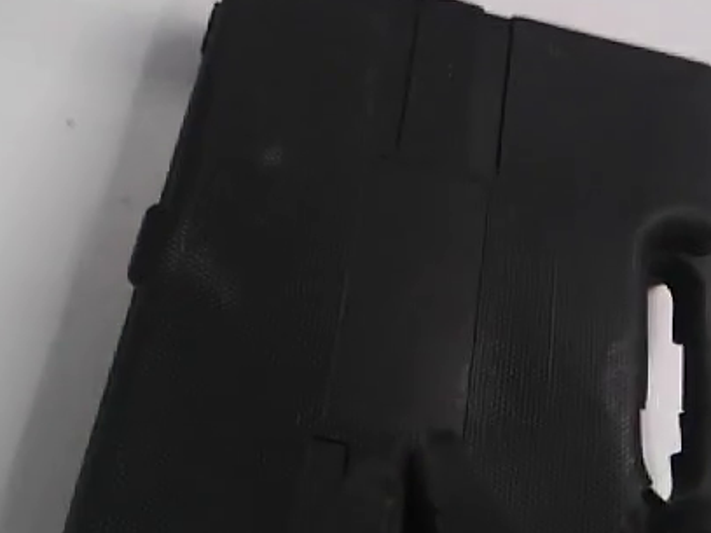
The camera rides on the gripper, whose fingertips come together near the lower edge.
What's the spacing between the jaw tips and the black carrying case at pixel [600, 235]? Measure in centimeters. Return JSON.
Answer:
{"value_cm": 21.2}
